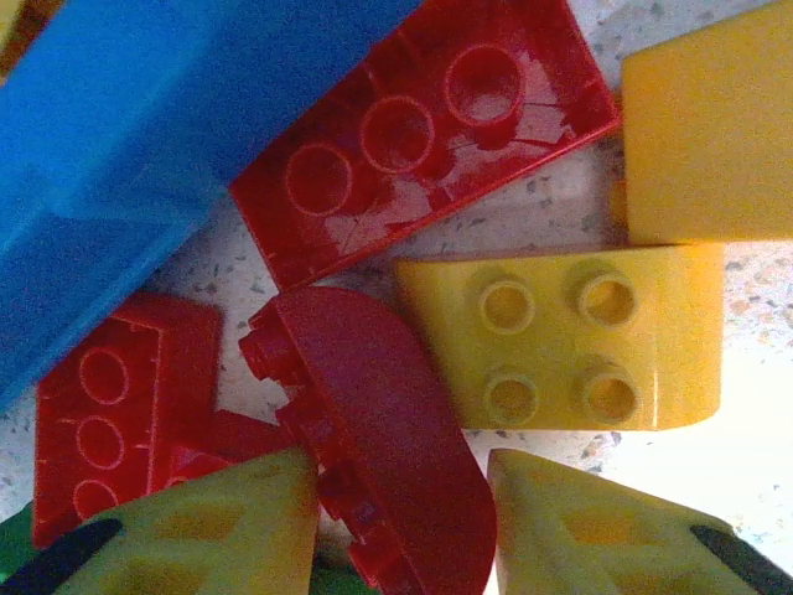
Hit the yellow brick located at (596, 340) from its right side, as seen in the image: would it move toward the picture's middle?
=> yes
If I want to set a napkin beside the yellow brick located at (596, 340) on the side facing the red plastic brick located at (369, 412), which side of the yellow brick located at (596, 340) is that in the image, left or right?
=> left
